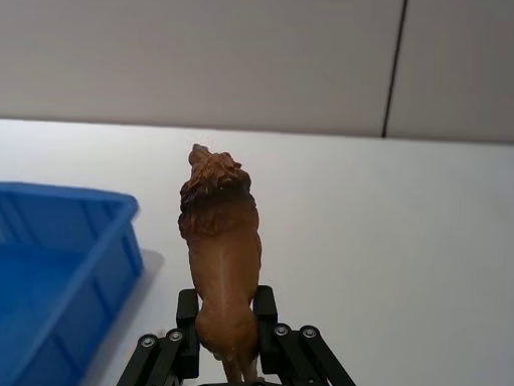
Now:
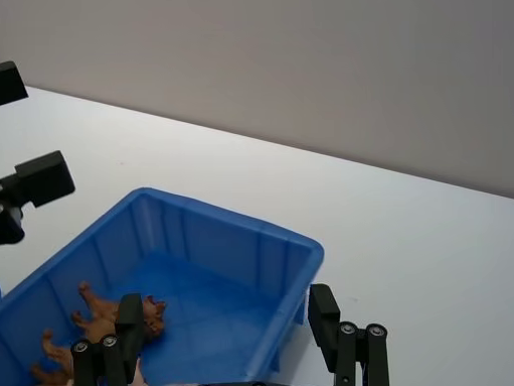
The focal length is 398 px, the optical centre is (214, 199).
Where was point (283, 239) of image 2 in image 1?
[100, 200]
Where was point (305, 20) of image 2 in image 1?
[120, 2]
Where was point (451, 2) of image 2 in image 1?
out of view
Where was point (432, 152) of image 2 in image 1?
[260, 106]
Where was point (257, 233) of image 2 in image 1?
[79, 200]
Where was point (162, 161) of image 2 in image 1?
[17, 162]
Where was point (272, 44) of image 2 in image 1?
[98, 30]
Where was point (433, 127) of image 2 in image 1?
[253, 83]
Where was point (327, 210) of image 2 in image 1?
[173, 174]
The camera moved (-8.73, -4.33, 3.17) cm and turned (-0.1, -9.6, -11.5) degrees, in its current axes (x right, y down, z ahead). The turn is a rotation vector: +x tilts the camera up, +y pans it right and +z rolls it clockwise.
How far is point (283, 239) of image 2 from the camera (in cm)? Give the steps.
Same point in image 1: (100, 200)
Lens distortion: small
Without the rotation = (100, 200) rotated by (0.1, 9.6, 11.5) degrees = (171, 184)
Disparity in x = 171 - 283 = -112 px
Pixels from centre = 171 - 214 = -43 px
Depth = (focal length × move right - pixels from centre × move ahead) / disparity = (398 × (-8.73) - (-43) × 3.17) / (-112) = (-3474.54 - (-136.31)) / (-112) = -3338.23 / (-112) = 29.8 cm
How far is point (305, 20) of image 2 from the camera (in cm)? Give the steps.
Same point in image 1: (120, 2)
Lens distortion: small
Without the rotation = (120, 2) rotated by (0.1, 9.6, 11.5) degrees = (228, -4)
Disparity in x = 228 - 305 = -77 px
Pixels from centre = 228 - 214 = 14 px
Depth = (focal length × move right - pixels from centre × move ahead) / disparity = (398 × (-8.73) - 14 × 3.17) / (-77) = (-3474.54 - 44.38) / (-77) = -3518.92 / (-77) = 45.7 cm
